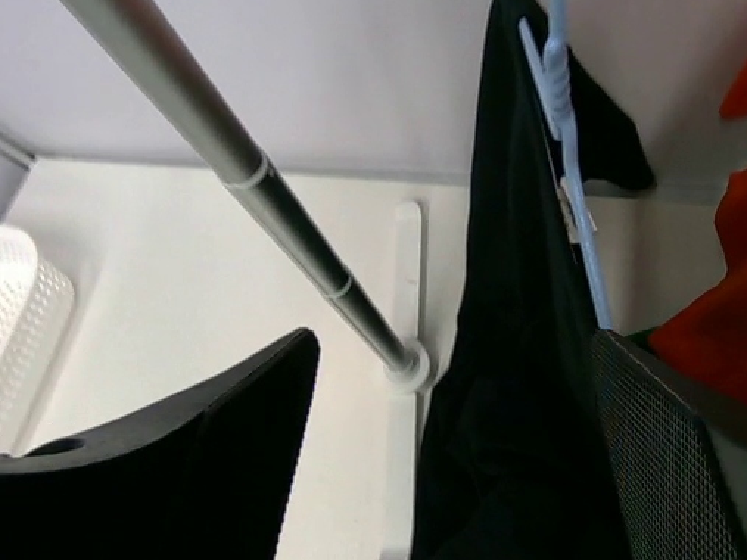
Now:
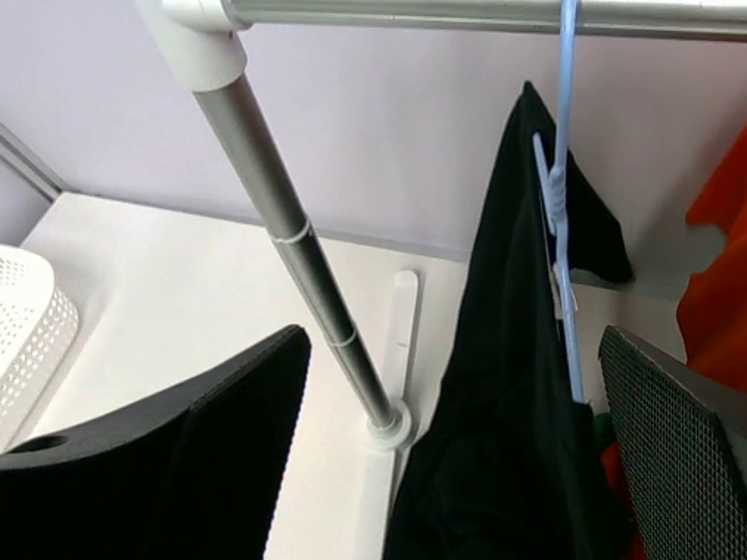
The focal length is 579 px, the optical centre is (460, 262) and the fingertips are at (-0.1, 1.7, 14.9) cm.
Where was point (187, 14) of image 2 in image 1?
out of view
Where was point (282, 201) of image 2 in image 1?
[226, 137]
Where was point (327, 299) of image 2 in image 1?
[311, 248]
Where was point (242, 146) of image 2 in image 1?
[152, 70]
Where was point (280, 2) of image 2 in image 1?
out of view
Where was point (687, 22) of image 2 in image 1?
out of view
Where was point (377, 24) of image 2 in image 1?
out of view
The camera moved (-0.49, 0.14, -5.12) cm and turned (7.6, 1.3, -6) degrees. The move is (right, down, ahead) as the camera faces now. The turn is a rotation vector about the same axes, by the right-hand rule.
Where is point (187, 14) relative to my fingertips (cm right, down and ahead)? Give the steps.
Same point in image 1: out of view, so can't triangulate
Depth by eye ≈ 16.8 cm
Right of the camera = (x − centre x) × depth / focal length = (187 − 460) × 16.8 / 579 = -7.9 cm
Down from the camera = (y − centre y) × depth / focal length = (14 − 262) × 16.8 / 579 = -7.2 cm
Offset = (right, down, depth) − fingertips = (-7.9, -7.2, 16.8) − (-0.1, 1.7, 14.9) = (-7.8, -8.9, 1.9) cm
Would the fingertips close on that exact spot? no
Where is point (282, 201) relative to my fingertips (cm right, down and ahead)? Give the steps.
Same point in image 1: (226, 137)
Lens distortion: small
Without the rotation = (226, 137) rotated by (-7.6, -1.3, 6) degrees = (226, 191)
Shift in x = 226 − 282 = -56 px
Pixels from centre = 226 − 460 = -234 px
Depth = (focal length × move right − pixels from centre × move ahead) / shift = (579 × (-0.49) − (-234) × (-5.12)) / (-56) = (-283.71 − 1198.08) / (-56) = -1481.79 / (-56) = 26.5 cm
Right of the camera = (x − centre x) × depth / focal length = (282 − 460) × 26.5 / 579 = -8.1 cm
Down from the camera = (y − centre y) × depth / focal length = (201 − 262) × 26.5 / 579 = -2.8 cm
Offset = (right, down, depth) − fingertips = (-8.1, -2.8, 26.5) − (-0.1, 1.7, 14.9) = (-8.0, -4.5, 11.6) cm
Would the fingertips close on that exact spot? no
